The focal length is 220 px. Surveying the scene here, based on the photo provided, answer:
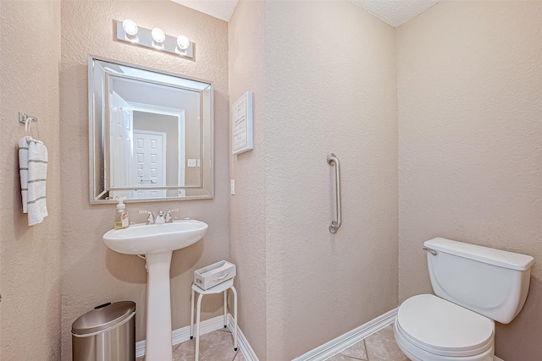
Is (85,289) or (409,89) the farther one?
(409,89)

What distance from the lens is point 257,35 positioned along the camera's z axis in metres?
1.28

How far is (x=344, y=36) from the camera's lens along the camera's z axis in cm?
150

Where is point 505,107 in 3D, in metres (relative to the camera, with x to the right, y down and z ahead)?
(1.39, -0.43, 1.28)

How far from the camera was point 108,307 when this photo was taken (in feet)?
4.27

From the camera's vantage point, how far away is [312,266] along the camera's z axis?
1.36 metres

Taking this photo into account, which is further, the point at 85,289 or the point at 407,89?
the point at 407,89

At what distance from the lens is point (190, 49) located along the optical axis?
5.24 feet

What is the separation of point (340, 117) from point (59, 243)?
188cm

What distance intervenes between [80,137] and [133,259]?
2.78ft

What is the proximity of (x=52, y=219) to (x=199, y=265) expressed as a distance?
91cm

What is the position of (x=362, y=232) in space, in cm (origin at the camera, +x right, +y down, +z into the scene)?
(67, 38, 158)

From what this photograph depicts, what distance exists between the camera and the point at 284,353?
4.21 ft

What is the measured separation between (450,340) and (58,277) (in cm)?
205

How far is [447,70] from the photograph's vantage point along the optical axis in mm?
1523

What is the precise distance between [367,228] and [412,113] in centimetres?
99

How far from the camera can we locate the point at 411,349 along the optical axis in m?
1.02

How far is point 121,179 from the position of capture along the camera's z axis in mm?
1423

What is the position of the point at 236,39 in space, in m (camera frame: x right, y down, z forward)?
(-0.25, -1.04, 1.58)

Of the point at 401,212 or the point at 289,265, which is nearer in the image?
the point at 289,265

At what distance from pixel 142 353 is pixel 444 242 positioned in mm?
2170
